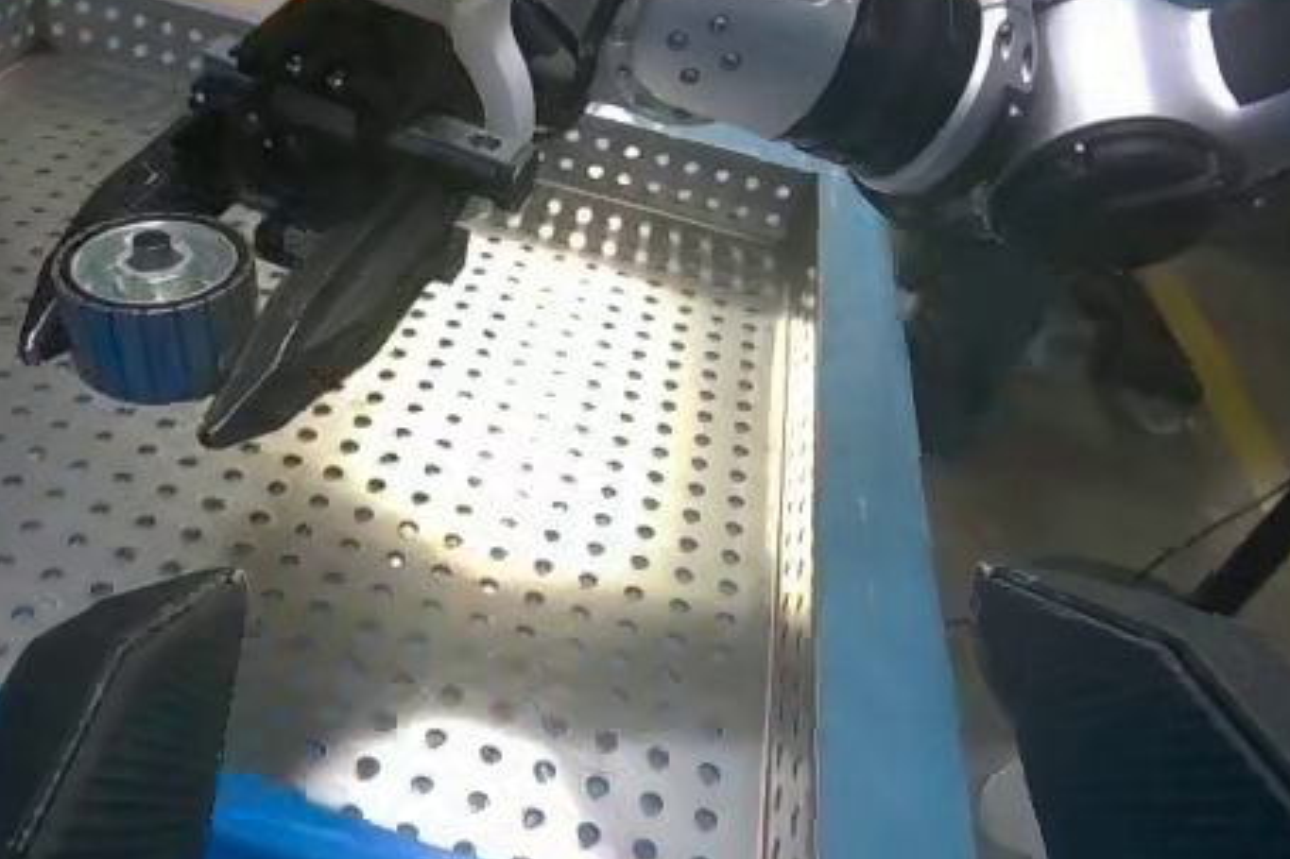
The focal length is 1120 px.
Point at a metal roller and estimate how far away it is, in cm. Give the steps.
Pixel: (157, 290)
Edges: (64, 321), (256, 297)
Size in pixels = sqrt((256 - 64)**2 + (321 - 297)**2) = 193 px
Physical size ~ 3.5 cm
Depth = focal length * physical size / size in pixels = 1120 * 3.5 / 193 = 20.3 cm
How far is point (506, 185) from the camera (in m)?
0.238
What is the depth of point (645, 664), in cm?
32.2
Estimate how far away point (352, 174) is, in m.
0.245
